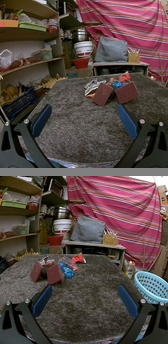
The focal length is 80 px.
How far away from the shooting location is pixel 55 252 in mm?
919

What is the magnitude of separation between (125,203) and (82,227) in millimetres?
892

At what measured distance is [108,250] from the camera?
1.123 m

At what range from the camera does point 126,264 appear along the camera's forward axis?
125.2 cm

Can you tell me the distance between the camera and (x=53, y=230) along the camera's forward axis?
45.72 inches

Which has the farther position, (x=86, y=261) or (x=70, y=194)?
(x=70, y=194)

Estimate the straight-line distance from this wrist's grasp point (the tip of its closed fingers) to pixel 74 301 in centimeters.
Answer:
12.4

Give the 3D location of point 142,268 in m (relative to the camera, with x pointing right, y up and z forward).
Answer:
(1.154, -0.160, 1.267)

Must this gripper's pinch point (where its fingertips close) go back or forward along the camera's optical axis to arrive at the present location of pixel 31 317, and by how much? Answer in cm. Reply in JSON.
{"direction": "back", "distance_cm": 8.7}

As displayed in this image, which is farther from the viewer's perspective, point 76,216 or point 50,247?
point 76,216

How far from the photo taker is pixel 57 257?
574 mm

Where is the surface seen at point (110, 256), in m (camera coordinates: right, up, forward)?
(0.310, 0.047, 0.915)

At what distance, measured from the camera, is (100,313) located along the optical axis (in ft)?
0.552

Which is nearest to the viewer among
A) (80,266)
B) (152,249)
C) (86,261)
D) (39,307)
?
(39,307)

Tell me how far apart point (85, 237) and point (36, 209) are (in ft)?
2.587

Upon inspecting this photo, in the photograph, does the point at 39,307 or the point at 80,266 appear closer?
the point at 39,307

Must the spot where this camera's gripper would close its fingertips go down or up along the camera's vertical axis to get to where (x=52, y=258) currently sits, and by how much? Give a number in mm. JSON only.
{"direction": "up", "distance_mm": 49}

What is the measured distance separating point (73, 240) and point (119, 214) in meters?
0.908

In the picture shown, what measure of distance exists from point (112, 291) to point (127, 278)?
0.121m

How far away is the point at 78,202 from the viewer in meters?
1.140

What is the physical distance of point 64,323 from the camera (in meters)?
0.139

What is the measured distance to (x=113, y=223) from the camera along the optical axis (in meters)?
1.142

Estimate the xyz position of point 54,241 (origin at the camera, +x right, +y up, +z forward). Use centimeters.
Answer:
(-37.7, 24.0, 97.0)

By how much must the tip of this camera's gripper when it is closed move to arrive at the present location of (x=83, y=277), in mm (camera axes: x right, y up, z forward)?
(-4, -39, 219)

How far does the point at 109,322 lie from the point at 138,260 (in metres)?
1.492

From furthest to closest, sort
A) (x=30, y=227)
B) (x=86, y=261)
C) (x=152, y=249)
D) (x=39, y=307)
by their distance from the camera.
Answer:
(x=152, y=249) > (x=30, y=227) > (x=86, y=261) > (x=39, y=307)

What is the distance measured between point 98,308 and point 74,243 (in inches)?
34.53
